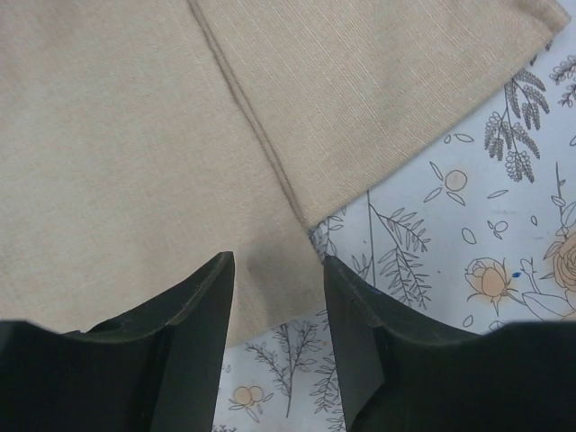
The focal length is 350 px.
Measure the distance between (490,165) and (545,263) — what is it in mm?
49

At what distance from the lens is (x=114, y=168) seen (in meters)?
0.18

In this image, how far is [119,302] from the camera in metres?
0.19

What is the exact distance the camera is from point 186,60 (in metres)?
0.17

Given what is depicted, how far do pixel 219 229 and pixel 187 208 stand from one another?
20mm

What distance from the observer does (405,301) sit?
165mm

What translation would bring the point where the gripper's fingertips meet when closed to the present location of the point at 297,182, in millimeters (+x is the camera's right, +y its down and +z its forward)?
(9, -35, 16)

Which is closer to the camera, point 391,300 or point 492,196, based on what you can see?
point 391,300

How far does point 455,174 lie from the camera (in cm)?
15.5

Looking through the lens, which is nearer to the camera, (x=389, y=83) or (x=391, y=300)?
(x=391, y=300)

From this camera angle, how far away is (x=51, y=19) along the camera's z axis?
18.0 cm

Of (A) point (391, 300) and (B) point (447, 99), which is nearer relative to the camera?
(A) point (391, 300)

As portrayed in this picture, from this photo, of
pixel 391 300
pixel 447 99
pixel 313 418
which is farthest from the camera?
pixel 313 418

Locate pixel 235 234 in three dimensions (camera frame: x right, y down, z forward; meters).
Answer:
(-0.022, 0.007, 0.174)

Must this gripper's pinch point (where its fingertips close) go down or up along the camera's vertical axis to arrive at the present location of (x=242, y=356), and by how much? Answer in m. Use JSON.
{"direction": "down", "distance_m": 0.053}

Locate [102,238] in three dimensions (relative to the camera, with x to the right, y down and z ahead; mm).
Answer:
(-96, 11, 188)

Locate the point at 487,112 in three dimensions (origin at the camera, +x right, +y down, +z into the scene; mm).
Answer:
(89, -46, 151)

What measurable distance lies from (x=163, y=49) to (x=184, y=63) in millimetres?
13

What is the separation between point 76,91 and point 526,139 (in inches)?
8.51

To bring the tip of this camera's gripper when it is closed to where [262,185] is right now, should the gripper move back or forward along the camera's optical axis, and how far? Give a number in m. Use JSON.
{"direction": "forward", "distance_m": 0.019}

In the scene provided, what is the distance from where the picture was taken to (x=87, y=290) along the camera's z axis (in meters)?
0.19

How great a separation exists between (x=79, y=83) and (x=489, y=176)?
0.20 metres

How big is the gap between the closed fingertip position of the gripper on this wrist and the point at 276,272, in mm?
22

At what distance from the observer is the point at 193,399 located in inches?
3.29

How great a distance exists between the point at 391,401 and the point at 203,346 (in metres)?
0.05

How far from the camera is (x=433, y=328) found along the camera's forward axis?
0.242 ft

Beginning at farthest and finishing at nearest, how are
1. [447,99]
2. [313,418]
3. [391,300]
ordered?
1. [313,418]
2. [447,99]
3. [391,300]
